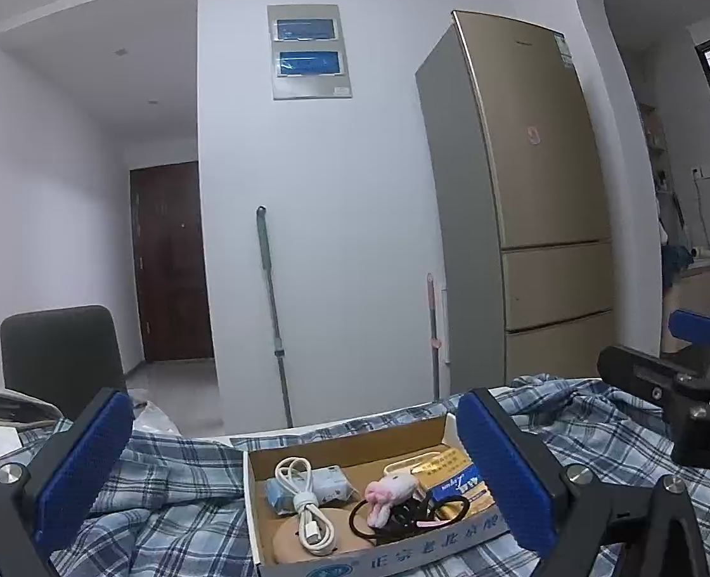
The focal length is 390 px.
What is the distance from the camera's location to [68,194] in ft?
7.535

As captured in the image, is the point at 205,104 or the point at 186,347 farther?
the point at 186,347

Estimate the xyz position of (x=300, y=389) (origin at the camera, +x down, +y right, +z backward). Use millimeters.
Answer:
(398, -208, -1485)

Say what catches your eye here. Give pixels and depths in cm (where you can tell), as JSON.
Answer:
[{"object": "white cable", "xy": [305, 505]}, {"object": "blue plaid cloth", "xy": [170, 560], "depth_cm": 23.1}, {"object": "cardboard box", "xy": [359, 565], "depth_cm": 22.0}, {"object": "black chair", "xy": [61, 357], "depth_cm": 80.2}]

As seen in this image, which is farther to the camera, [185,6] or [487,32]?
[185,6]

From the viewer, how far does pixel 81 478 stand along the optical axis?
0.227 feet

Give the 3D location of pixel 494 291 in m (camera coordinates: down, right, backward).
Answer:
(0.013, 0.451, -1.204)

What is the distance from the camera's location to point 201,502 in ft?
1.037

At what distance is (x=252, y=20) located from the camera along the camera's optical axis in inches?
54.63

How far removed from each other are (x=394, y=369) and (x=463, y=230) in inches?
24.25

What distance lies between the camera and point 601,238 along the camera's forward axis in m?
1.194

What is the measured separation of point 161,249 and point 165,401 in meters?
1.816

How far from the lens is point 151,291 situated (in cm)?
378.7

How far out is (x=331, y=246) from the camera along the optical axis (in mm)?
1499

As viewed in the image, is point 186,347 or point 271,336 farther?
point 186,347

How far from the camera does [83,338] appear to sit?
2.814 feet

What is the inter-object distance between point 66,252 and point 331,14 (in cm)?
240.4

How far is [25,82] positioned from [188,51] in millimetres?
1148
